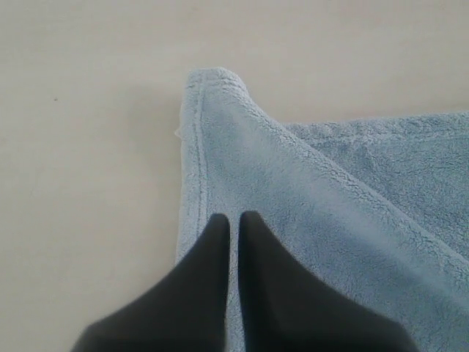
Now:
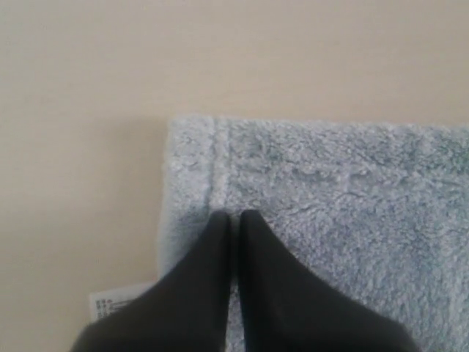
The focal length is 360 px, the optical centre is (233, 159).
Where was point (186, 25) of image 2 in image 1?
[163, 78]
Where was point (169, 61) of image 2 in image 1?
[157, 93]
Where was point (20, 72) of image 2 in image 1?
[93, 103]
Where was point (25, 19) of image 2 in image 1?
[93, 81]
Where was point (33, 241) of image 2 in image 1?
[102, 168]
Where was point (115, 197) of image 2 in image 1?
[136, 147]
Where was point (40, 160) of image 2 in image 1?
[103, 136]
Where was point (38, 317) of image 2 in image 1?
[105, 196]
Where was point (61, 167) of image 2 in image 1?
[112, 138]
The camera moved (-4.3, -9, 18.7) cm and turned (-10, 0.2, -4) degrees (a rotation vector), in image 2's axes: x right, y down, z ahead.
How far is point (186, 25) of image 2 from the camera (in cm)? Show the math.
Same point in image 1: (163, 78)
Lens distortion: small
Without the rotation = (163, 78) rotated by (10, -0.2, 4) degrees = (166, 3)
Shift in y = 3 - 25 = -22 px
Pixels from centre = 3 - 159 = -156 px
Depth = (focal length · move down - pixels from centre · move ahead) / shift = (360 · (-9) - (-156) · 18.7) / (-22) = (-3240 - (-2917.2)) / (-22) = -322.8 / (-22) = 14.7 cm
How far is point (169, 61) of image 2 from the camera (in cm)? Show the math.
Same point in image 1: (157, 93)
Lens distortion: small
Without the rotation = (157, 93) rotated by (10, -0.2, 4) degrees = (159, 20)
Shift in y = 20 - 61 = -41 px
Pixels from centre = 20 - 159 = -139 px
Depth = (focal length · move down - pixels from centre · move ahead) / shift = (360 · (-9) - (-139) · 18.7) / (-41) = (-3240 - (-2599.3)) / (-41) = -640.7 / (-41) = 15.6 cm
